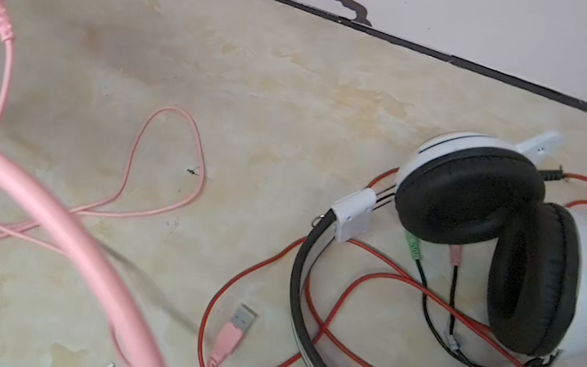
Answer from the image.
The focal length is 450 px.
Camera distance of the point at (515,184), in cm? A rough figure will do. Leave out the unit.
38
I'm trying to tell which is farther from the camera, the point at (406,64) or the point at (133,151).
point at (406,64)
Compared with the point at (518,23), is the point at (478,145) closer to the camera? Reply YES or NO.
YES
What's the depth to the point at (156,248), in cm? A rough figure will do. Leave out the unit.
39
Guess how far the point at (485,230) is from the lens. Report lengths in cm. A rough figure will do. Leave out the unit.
42
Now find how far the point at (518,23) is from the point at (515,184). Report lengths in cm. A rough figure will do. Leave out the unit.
28
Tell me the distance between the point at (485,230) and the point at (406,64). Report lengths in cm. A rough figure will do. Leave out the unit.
23
